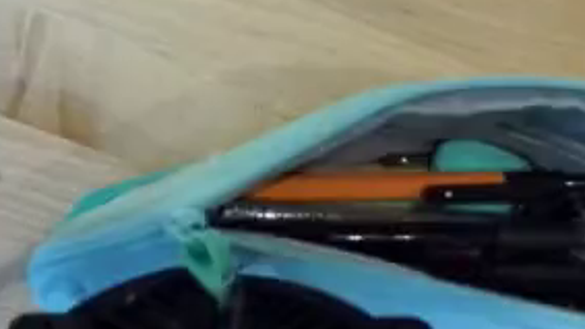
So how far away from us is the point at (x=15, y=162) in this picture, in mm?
Approx. 296 millimetres.

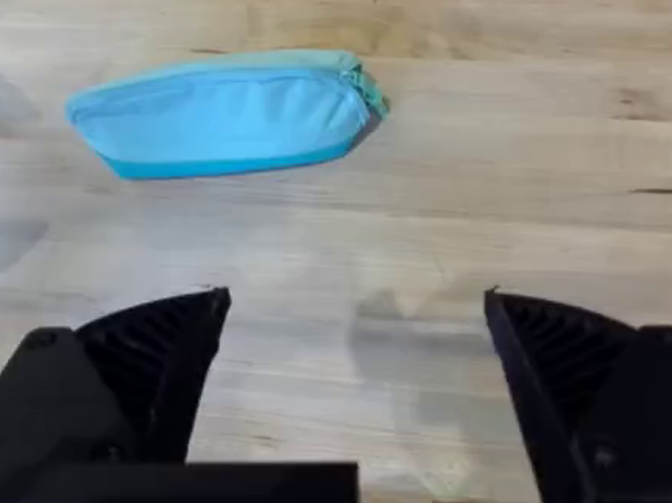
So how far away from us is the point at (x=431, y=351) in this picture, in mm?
Approx. 470 millimetres.

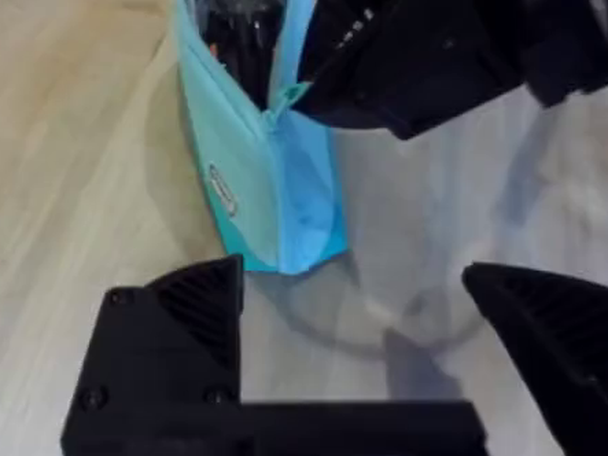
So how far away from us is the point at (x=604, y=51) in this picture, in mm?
Approx. 165 millimetres.

